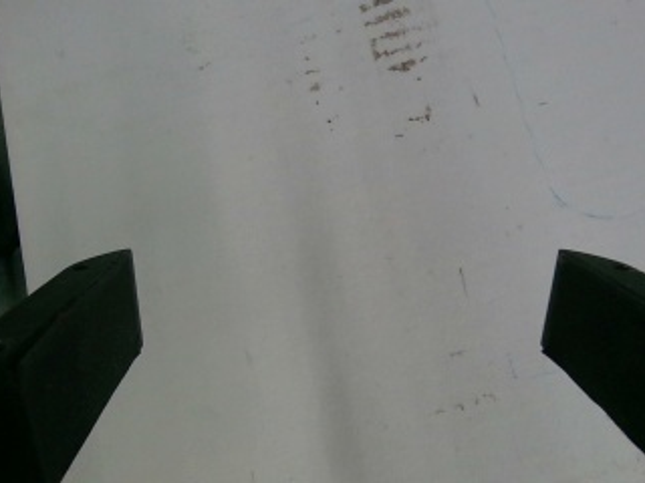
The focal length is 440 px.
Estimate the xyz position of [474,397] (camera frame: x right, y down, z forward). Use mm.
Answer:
(81, 84, 238)

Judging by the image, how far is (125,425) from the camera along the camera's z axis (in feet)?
0.746

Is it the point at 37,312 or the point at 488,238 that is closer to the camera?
the point at 37,312

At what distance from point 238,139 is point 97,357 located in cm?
19.2

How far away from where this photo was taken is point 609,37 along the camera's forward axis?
0.271 meters

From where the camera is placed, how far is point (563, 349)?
95mm

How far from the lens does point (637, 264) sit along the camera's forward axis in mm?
253

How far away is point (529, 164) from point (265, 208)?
0.154 meters

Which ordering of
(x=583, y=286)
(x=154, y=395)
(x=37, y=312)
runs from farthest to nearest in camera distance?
(x=154, y=395) → (x=583, y=286) → (x=37, y=312)

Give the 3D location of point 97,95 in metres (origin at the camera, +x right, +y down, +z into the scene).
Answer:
(-0.133, -0.087, 0.252)

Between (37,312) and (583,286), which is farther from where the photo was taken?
(583,286)

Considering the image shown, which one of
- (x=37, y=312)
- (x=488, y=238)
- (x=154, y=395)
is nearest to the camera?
(x=37, y=312)

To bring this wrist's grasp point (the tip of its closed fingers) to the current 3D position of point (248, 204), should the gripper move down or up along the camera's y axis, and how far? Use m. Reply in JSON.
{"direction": "up", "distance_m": 0.030}

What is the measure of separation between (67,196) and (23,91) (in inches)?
2.82

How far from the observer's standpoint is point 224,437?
0.229 meters

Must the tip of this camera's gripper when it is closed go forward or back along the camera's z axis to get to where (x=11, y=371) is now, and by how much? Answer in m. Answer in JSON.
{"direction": "back", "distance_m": 0.057}

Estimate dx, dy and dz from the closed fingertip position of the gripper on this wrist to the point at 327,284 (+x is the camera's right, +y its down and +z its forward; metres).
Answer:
(-0.001, 0.016, 0.130)

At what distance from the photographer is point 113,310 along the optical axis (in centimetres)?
8.3

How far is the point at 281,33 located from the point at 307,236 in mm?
125

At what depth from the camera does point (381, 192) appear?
0.251m

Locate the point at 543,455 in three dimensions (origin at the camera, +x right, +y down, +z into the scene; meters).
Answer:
(0.117, 0.114, 0.236)

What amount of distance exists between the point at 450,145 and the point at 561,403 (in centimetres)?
15.4

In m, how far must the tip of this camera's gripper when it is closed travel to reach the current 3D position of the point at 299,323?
0.132

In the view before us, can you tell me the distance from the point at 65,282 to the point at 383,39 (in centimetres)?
24.2

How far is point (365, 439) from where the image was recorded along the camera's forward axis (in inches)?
9.16

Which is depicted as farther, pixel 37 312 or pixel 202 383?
pixel 202 383

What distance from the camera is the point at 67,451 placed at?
6.8 cm
